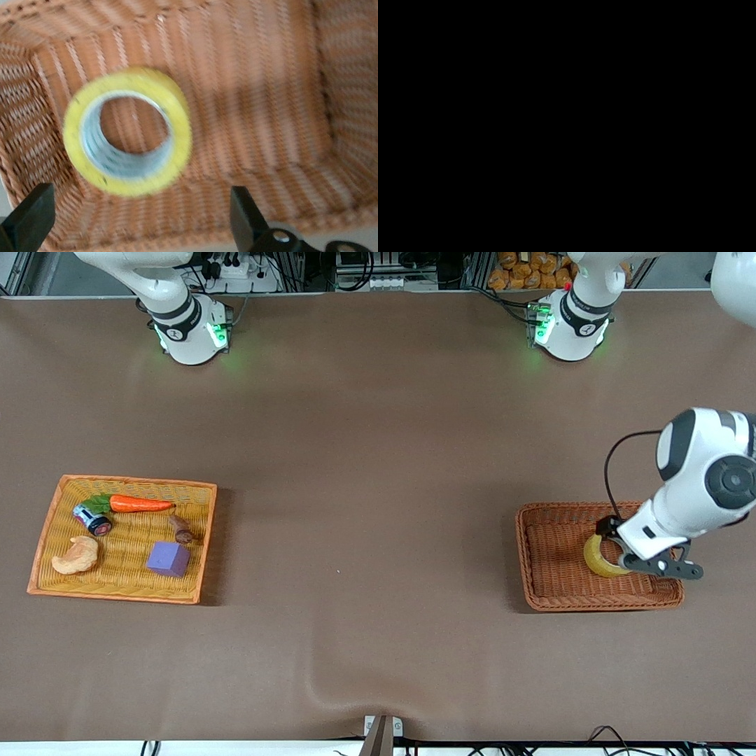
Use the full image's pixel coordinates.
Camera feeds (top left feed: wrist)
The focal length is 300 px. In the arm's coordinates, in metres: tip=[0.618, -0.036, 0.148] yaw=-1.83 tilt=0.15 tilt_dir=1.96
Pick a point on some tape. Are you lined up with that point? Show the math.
Tape: pixel (132, 185)
Where the gripper would land: (168, 124)
Gap right in the image ≈ -0.028 m
Gap up in the image ≈ -0.042 m
Image right, in the arm's axes = (cos(yaw), sin(yaw)) = (cos(-1.83), sin(-1.83)) = (-0.256, -0.967)
Image up, in the arm's axes = (-sin(yaw), cos(yaw)) = (0.967, -0.256)
Move = gap right × image right + gap up × image up = -0.028 × (-0.256, -0.967) + (-0.042) × (0.967, -0.256) = (-0.033, 0.038) m
Target = tip + move = (0.618, -0.036) + (-0.033, 0.038) = (0.585, 0.002) m
Length of the move = √((-0.033)² + 0.038²) = 0.050 m
Lined up (within 0.02 m)? 0.050 ≥ 0.02, so no
